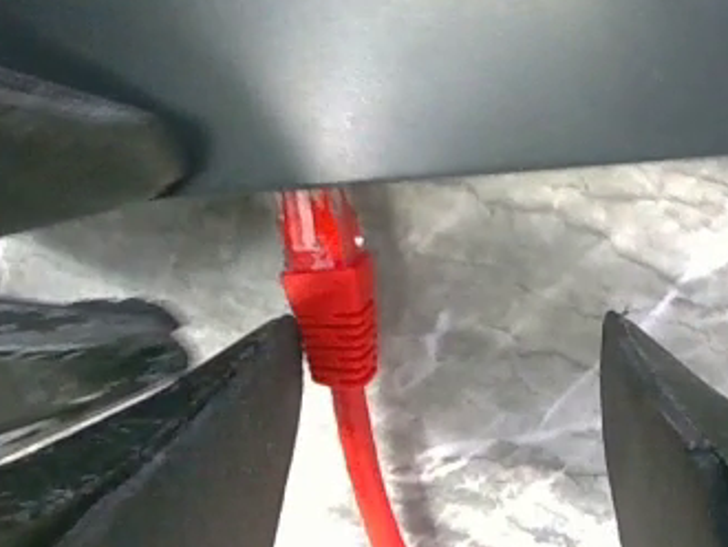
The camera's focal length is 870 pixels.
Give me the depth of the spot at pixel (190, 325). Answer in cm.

~17.5 centimeters.

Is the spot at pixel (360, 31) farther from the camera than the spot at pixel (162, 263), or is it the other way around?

The spot at pixel (162, 263).

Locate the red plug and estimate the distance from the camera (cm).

(320, 259), 14.2 centimeters

